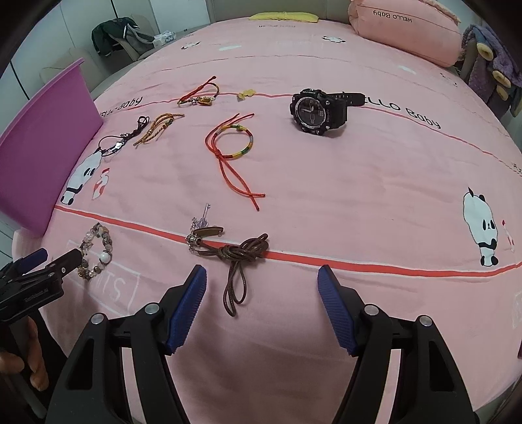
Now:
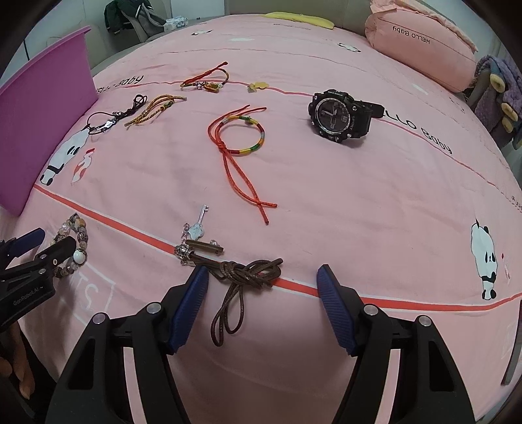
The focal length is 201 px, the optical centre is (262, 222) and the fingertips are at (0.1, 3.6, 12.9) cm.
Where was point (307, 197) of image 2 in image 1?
[291, 185]
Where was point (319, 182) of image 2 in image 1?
[302, 171]
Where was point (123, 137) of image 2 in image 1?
[134, 156]
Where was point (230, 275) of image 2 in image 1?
[228, 256]
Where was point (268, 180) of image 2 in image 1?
[258, 175]
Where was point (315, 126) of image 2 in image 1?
[297, 123]
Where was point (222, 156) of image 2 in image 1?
[218, 161]
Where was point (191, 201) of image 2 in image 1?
[198, 199]
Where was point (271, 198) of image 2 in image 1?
[261, 190]
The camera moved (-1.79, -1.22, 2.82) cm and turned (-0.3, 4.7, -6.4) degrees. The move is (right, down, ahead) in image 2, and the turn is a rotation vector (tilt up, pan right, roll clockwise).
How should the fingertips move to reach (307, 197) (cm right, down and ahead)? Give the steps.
In image 1: (291, 185)
Lens distortion: small
Without the rotation = (291, 185) rotated by (0.3, -4.7, 6.4) degrees = (278, 187)
Parallax in x = 278 - 307 = -29 px
Pixels from centre = 278 - 262 = 16 px
Depth = (focal length * move right - pixels from centre * move ahead) / parallax = (201 * (-1.79) - 16 * 2.82) / (-29) = (-359.79 - 45.12) / (-29) = -404.91 / (-29) = 14.0 cm
Right of the camera = (x - centre x) * depth / focal length = (307 - 262) * 14.0 / 201 = 3.1 cm
Down from the camera = (y - centre y) * depth / focal length = (197 - 222) * 14.0 / 201 = -1.7 cm
From the fingertips = (right, down, depth) - fingertips = (3.1, -1.7, 14.0) - (0.1, 3.6, 12.9) = (3.0, -5.3, 1.1) cm
Would the fingertips close on that exact spot? no
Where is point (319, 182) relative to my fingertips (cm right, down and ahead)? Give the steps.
In image 1: (302, 171)
Lens distortion: small
Without the rotation = (302, 171) rotated by (0.3, -4.7, 6.4) degrees = (291, 174)
Parallax in x = 291 - 319 = -28 px
Pixels from centre = 291 - 262 = 29 px
Depth = (focal length * move right - pixels from centre * move ahead) / parallax = (201 * (-1.79) - 29 * 2.82) / (-28) = (-359.79 - 81.78) / (-28) = -441.57 / (-28) = 15.8 cm
Right of the camera ~ 4.7 cm
Down from the camera ~ -3.3 cm
From the fingertips = (right, down, depth) - fingertips = (4.7, -3.3, 15.8) - (0.1, 3.6, 12.9) = (4.6, -6.9, 2.9) cm
Would the fingertips close on that exact spot? no
